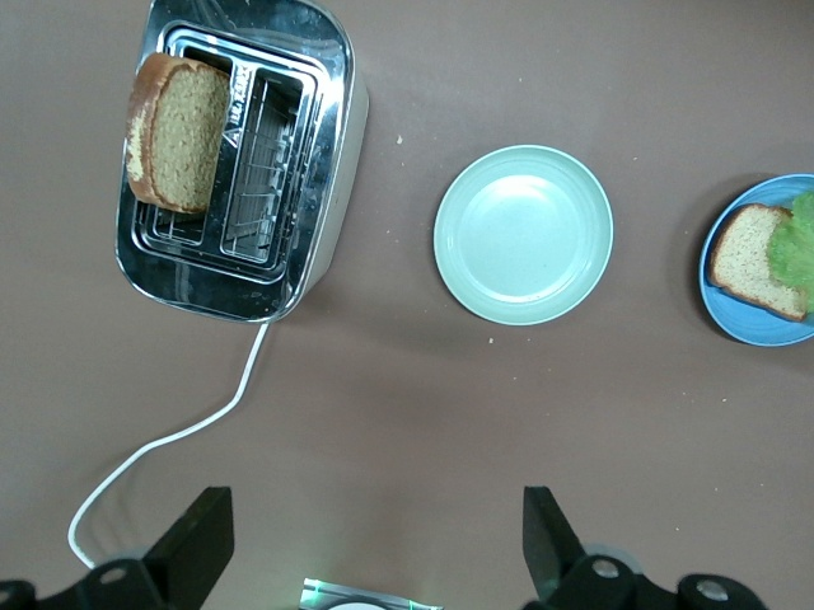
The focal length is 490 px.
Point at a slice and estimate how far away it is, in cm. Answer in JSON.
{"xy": [179, 98], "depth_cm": 33.1}
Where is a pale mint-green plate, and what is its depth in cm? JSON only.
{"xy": [524, 223], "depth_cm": 56.0}
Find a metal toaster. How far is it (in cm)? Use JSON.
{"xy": [242, 261], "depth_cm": 38.6}
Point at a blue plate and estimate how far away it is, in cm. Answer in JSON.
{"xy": [756, 327], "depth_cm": 58.7}
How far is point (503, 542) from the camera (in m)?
0.67
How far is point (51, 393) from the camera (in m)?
0.60
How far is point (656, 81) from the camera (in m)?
0.54
